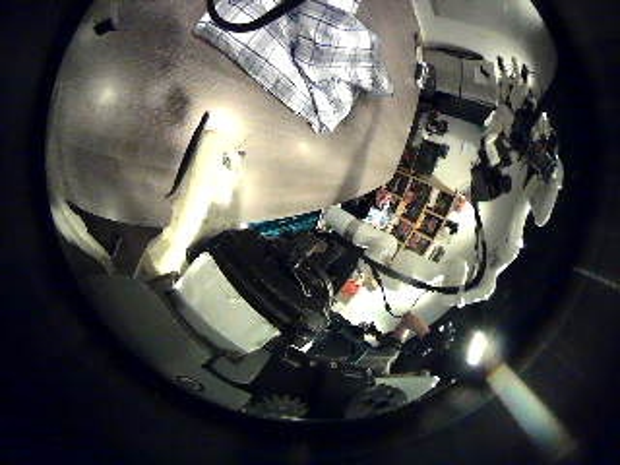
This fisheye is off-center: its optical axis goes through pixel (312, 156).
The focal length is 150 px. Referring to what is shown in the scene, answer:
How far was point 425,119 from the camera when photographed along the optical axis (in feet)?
7.005

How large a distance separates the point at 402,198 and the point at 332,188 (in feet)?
7.307

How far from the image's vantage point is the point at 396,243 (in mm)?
417

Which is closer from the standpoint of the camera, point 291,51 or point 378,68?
point 291,51

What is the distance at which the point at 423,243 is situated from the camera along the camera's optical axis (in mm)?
1755

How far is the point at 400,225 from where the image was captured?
206.3 cm

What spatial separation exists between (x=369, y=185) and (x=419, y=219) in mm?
2008

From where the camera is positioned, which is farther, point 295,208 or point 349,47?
point 295,208

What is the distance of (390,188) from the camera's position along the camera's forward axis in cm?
232.8

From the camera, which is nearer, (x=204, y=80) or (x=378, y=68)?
(x=204, y=80)

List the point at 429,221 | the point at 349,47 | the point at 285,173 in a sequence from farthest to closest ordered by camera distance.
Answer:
the point at 429,221 → the point at 285,173 → the point at 349,47

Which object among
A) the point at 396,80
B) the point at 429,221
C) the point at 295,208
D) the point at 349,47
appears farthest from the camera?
the point at 429,221

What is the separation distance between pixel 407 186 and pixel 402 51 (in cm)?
215.2

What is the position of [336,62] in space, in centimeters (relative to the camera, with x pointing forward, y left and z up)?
(18.7, -3.4, 13.5)

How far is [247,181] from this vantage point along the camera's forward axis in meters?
0.228

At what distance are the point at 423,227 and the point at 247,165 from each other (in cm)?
271.1

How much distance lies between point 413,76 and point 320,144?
0.830m

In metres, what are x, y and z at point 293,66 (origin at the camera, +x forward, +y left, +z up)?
(0.184, 0.026, 0.126)

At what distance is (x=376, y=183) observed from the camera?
72.0cm

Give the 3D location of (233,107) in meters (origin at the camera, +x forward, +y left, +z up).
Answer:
(0.177, 0.106, 0.067)

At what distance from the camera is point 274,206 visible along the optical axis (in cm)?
28.8

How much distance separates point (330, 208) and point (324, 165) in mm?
321

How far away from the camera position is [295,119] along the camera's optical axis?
255 millimetres
